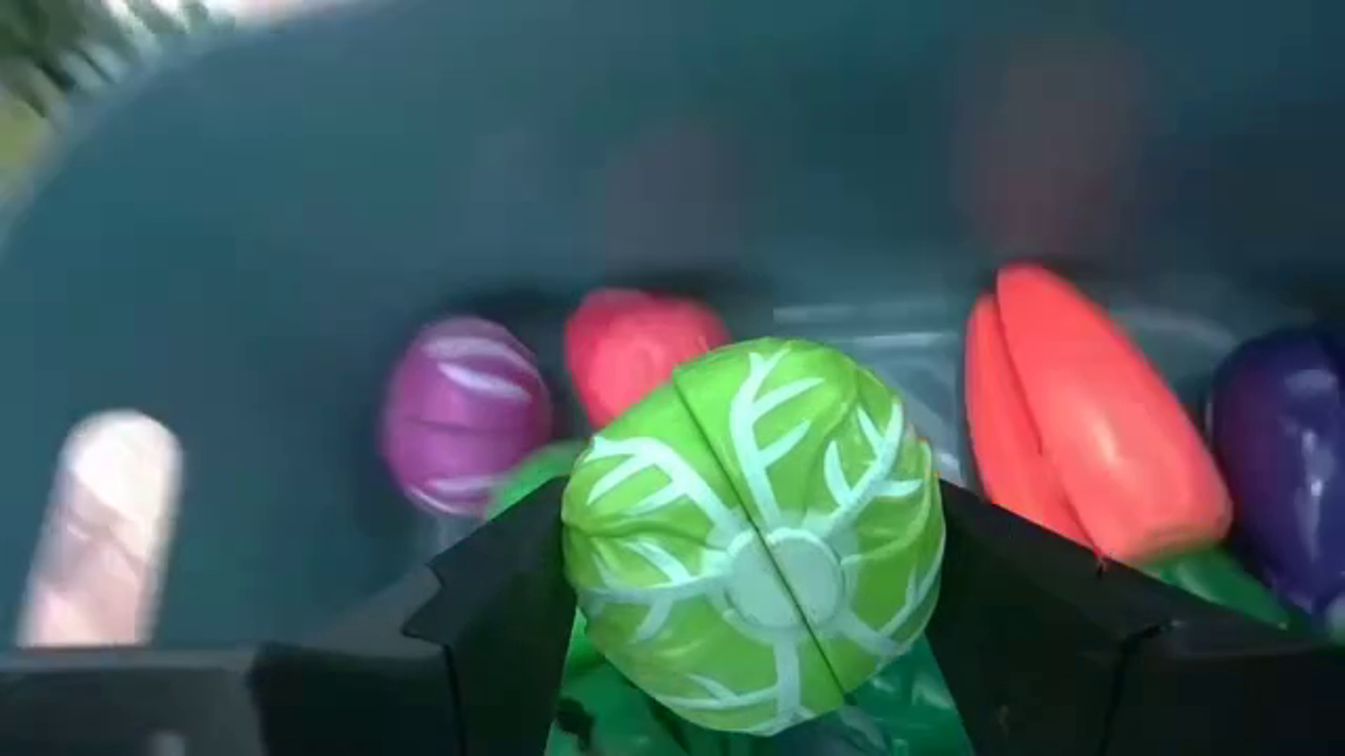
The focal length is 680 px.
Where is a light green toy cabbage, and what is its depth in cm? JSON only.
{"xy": [753, 513], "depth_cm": 7.8}
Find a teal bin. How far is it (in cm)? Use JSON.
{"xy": [408, 160], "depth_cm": 14.5}
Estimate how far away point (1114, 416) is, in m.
0.14
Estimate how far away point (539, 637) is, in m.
0.09
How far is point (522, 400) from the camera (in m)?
0.18
